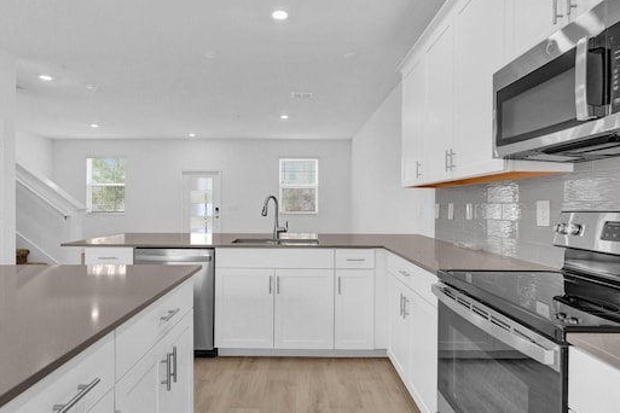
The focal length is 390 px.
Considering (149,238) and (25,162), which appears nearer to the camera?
(149,238)

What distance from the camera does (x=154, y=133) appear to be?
7522mm

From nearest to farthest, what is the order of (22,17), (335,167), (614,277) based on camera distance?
(614,277)
(22,17)
(335,167)

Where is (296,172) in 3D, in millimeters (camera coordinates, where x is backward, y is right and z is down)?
(-8383, -291, -733)

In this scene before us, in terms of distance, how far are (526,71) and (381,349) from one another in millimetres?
2330

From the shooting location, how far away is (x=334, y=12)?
9.14ft

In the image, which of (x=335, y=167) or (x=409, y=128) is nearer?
(x=409, y=128)

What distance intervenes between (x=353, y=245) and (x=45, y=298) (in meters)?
2.20

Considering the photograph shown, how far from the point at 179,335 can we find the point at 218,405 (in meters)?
1.01

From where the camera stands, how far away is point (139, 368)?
1.19 metres

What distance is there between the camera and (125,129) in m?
7.15

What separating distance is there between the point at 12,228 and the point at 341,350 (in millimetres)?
3355

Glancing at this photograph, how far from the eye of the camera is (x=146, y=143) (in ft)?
27.1

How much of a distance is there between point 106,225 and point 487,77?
27.2ft

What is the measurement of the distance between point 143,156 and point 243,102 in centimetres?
404

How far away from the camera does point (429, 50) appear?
2483mm

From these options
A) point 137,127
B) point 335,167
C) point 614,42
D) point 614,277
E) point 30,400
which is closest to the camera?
point 30,400

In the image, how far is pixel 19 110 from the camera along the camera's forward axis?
572cm

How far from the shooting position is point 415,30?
3061 millimetres

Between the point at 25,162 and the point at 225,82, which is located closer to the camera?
the point at 225,82

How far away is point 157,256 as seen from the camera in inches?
119

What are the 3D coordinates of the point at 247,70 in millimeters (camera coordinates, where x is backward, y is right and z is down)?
(-3972, -640, -1377)

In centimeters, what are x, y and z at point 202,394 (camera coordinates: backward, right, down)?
(-249, -69, 119)
